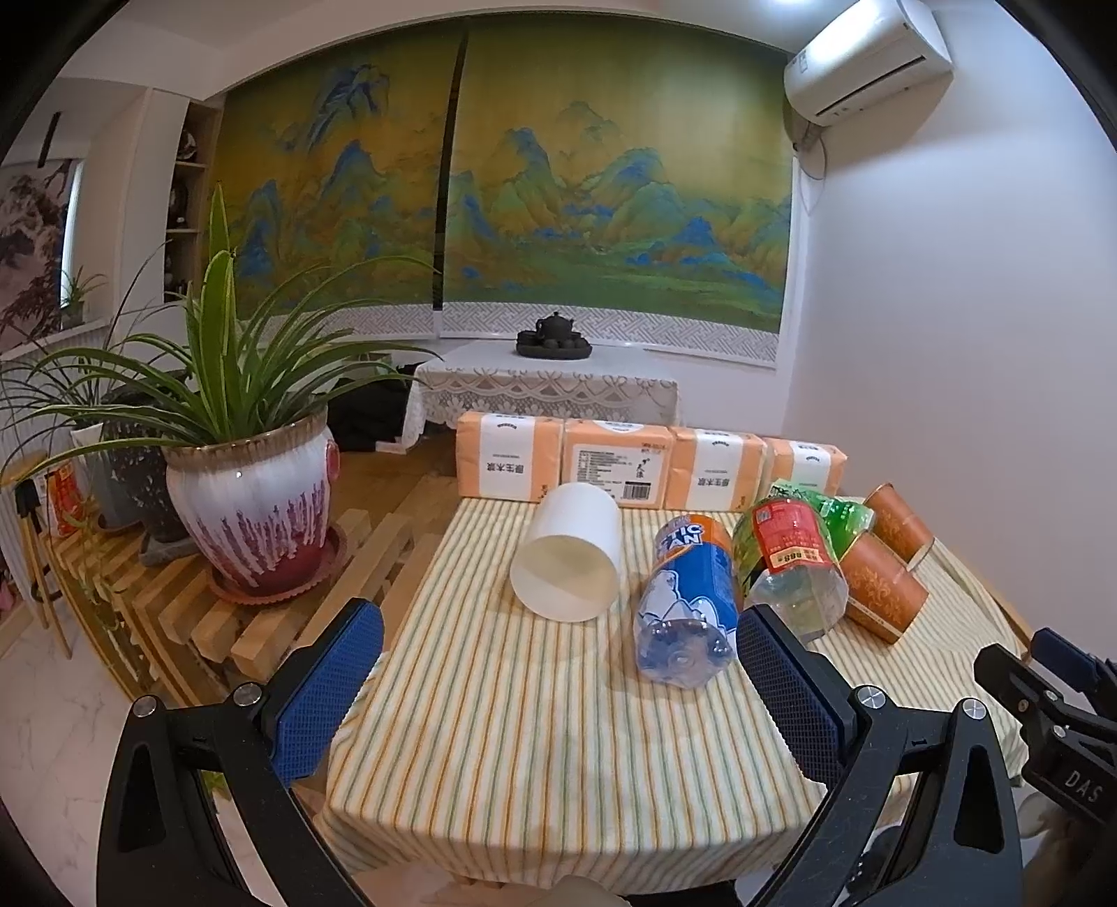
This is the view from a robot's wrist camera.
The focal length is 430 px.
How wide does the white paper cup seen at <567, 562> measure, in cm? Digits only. 7.1
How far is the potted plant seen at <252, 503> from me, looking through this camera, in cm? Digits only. 24.8
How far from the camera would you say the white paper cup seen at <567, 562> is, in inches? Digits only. 11.2
